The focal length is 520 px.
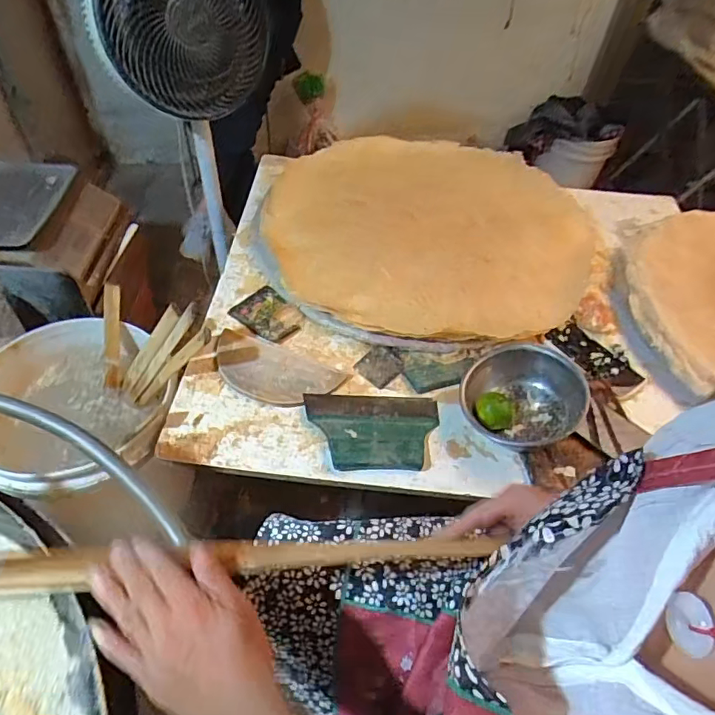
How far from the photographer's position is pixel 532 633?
267 mm

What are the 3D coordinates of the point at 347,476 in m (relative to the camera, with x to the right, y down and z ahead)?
(-0.013, 0.157, 0.684)

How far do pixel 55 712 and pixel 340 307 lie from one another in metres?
0.62

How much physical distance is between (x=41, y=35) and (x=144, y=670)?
7.685ft

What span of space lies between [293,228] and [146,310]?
94.5cm

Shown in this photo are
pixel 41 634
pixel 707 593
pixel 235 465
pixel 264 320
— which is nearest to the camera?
pixel 707 593

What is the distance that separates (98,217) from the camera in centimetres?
126.9

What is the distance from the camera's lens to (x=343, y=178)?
3.493 feet

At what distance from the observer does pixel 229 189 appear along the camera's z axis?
1.63 m

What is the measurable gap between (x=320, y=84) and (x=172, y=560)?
194.1cm

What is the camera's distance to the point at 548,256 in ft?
3.22

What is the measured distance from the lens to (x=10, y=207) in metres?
1.23

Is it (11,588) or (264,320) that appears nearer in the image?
(11,588)

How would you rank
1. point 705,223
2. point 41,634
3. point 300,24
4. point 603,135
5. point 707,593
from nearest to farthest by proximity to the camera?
1. point 707,593
2. point 41,634
3. point 705,223
4. point 300,24
5. point 603,135

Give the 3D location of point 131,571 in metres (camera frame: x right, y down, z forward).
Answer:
(-0.177, 0.167, 0.402)

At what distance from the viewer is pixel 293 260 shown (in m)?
0.93

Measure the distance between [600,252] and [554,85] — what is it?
5.105 ft

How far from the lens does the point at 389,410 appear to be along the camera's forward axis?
2.483 feet

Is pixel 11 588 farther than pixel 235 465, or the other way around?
pixel 235 465

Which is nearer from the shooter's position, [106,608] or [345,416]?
[106,608]

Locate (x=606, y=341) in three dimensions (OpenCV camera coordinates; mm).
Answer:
(420, -27, 879)

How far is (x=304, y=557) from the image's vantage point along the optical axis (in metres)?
0.44

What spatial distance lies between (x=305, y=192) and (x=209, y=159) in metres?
0.28
